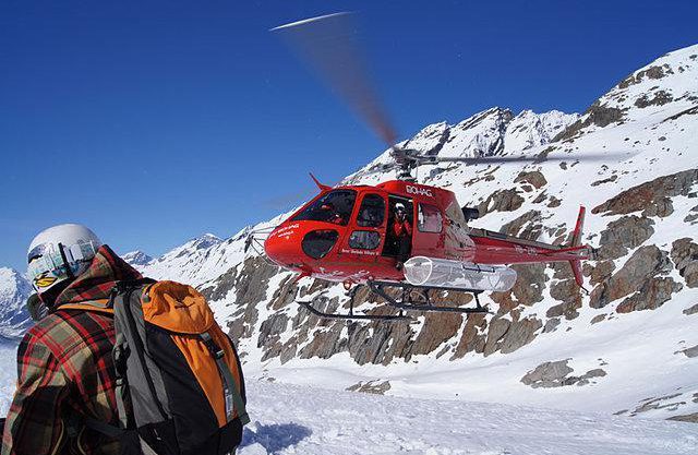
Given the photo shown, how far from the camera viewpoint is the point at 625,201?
4538cm

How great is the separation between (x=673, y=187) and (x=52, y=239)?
49.6m

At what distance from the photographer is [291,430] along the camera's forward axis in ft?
28.5

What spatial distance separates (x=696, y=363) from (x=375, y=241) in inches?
852

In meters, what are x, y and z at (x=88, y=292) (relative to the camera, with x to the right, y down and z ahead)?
(-1.36, 0.34, 2.72)

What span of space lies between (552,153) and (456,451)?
67.8m

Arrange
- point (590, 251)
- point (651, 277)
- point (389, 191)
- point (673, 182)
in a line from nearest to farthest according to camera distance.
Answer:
point (389, 191) < point (590, 251) < point (651, 277) < point (673, 182)

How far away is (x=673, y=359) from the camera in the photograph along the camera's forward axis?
26547mm

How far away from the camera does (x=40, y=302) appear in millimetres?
2982

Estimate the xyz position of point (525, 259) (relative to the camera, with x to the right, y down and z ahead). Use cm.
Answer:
(562, 101, 1662)

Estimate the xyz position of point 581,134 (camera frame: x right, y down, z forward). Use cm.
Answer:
(3305, -1316, 7394)

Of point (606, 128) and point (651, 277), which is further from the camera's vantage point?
point (606, 128)

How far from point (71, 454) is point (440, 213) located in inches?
454

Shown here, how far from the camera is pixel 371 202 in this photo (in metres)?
12.0

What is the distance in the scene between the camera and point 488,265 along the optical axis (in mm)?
13977

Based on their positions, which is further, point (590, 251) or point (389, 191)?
point (590, 251)

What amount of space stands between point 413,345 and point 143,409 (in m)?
46.7

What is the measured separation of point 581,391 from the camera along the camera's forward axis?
27703 millimetres

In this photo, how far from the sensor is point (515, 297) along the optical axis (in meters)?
43.6

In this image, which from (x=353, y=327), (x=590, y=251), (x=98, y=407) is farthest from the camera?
(x=353, y=327)

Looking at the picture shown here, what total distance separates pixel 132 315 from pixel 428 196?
11.2 metres

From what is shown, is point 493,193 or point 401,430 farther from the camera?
point 493,193

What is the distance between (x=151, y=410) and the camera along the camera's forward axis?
2.49m
